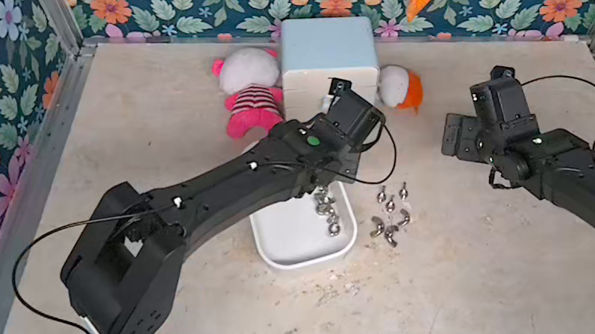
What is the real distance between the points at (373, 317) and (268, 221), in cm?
23.2
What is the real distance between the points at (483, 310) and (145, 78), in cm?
78.7
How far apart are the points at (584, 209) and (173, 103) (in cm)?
79.4
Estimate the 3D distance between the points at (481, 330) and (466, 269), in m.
0.097
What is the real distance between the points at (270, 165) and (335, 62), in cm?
41.7
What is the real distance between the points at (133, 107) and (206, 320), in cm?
46.0
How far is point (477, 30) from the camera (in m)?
1.264
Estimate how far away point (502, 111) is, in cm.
69.2
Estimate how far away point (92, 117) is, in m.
1.102
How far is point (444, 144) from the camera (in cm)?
85.0
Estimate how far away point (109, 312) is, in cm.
47.5
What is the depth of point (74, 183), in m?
1.005
